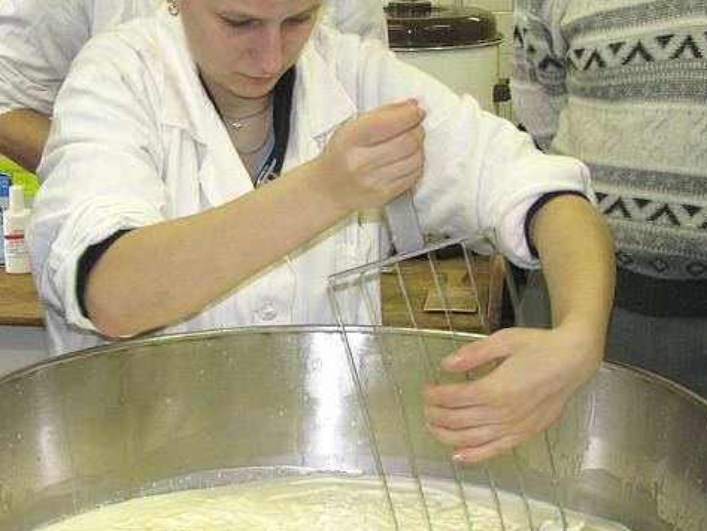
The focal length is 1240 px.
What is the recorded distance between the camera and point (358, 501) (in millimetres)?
1262

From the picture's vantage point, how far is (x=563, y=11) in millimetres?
1992

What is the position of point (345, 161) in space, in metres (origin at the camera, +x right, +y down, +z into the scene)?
(-0.01, -0.09, 1.02)

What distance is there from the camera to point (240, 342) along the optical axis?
1219mm

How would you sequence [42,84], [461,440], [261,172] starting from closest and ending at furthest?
[461,440] < [261,172] < [42,84]

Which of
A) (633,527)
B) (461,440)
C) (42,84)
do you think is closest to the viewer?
(461,440)

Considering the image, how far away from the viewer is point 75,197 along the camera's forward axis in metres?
1.16

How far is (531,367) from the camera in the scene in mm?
1014

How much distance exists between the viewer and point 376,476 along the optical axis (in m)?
1.33

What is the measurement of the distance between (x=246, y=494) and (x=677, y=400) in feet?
1.47

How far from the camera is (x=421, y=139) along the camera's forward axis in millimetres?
1042

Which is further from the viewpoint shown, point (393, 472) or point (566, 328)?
point (393, 472)

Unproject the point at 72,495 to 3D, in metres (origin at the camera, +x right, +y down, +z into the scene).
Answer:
(-0.28, 0.23, 1.22)

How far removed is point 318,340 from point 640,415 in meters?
0.32

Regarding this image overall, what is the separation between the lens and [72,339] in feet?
4.81

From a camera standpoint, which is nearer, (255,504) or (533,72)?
(255,504)

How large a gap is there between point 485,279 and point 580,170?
121cm

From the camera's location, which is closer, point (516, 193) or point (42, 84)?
point (516, 193)

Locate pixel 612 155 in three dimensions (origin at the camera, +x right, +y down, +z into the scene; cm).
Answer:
(39, -17, 191)

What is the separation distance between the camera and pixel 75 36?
2040 mm

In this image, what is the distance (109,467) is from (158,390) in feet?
0.34

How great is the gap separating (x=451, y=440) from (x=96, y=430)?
0.39m

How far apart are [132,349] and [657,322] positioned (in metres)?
1.02
